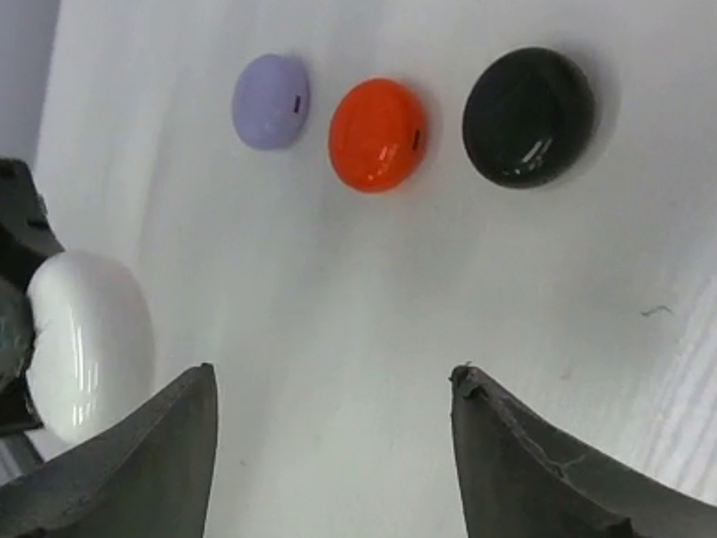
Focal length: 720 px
Question: Planning a pinch grasp on the black disc at (528, 118): how wide is it? (Unit: centimeters)
Answer: Approx. 4.7 cm.

Question: How far are the lilac disc at (271, 100) and the red disc at (378, 131) from each other? (Unit: centimeters)
Answer: Approx. 8.2 cm.

Question: The lilac disc at (271, 100) — depth? (Unit: centimeters)
Answer: Approx. 35.7 cm.

